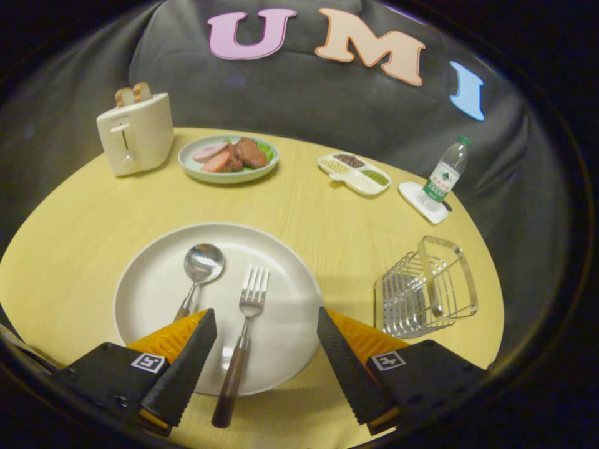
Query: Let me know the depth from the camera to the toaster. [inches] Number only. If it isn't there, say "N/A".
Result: 9.7
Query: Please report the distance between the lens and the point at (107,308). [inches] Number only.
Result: 5.4
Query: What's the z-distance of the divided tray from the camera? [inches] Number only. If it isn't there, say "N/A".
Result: 17.7
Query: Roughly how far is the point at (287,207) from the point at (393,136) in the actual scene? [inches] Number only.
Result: 19.5
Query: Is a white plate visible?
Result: yes
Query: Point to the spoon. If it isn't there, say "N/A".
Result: (198,271)
